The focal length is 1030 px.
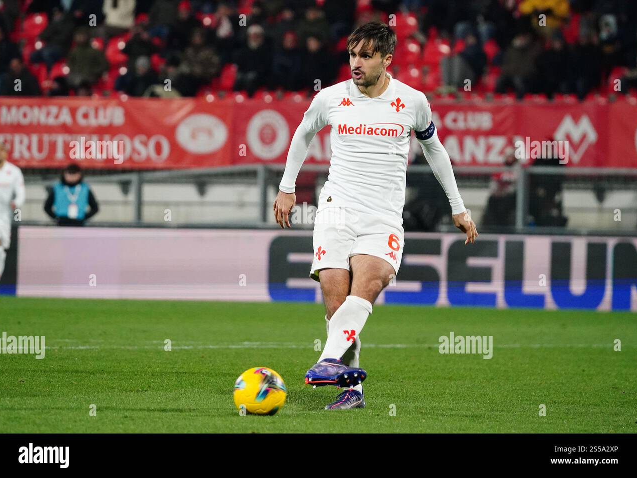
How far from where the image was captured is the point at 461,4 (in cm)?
1959

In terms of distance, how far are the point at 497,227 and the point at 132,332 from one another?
5779 mm

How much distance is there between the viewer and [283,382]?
5.87 m

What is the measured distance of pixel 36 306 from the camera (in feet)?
42.1

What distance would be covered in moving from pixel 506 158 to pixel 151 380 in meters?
9.06

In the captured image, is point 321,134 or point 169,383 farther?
point 321,134

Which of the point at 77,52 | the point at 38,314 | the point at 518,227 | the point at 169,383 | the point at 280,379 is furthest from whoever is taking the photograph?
the point at 77,52

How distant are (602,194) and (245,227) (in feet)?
16.1

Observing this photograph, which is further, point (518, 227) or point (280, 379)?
point (518, 227)

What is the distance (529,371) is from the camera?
8274 mm

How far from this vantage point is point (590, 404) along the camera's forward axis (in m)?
6.56

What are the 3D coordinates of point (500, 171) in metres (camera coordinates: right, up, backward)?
(2.51, 0.93, -14.23)

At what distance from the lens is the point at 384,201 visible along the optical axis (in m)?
6.09

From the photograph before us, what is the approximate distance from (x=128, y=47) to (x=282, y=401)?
1392 cm

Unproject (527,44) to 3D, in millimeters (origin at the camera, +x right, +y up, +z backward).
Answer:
(3703, 3441, -18298)

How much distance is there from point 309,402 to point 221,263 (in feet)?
26.3

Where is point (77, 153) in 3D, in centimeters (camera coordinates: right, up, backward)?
(-366, 130, -1569)

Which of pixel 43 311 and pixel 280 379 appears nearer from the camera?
pixel 280 379

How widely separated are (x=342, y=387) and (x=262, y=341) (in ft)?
13.6

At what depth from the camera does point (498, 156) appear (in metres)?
15.9

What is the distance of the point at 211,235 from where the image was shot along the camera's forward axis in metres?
14.3

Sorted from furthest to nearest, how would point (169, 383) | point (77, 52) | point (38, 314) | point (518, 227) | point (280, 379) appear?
1. point (77, 52)
2. point (518, 227)
3. point (38, 314)
4. point (169, 383)
5. point (280, 379)

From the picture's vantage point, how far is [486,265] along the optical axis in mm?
13985
